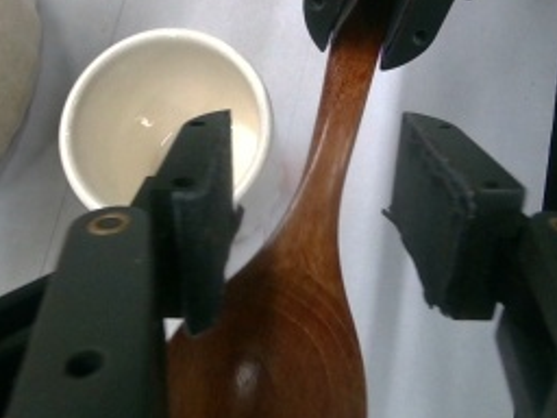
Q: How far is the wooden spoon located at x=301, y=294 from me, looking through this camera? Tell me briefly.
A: Somewhere near 9.1 cm.
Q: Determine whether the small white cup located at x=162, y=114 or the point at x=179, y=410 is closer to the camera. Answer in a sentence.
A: The point at x=179, y=410 is nearer.
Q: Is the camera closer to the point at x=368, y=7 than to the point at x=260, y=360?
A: no
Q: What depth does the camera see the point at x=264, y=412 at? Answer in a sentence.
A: It's roughly 8.6 cm from the lens.
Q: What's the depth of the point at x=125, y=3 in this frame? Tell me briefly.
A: Somewhere near 22.2 cm.
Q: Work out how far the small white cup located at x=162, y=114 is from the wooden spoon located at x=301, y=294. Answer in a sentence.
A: They're about 11.0 cm apart.
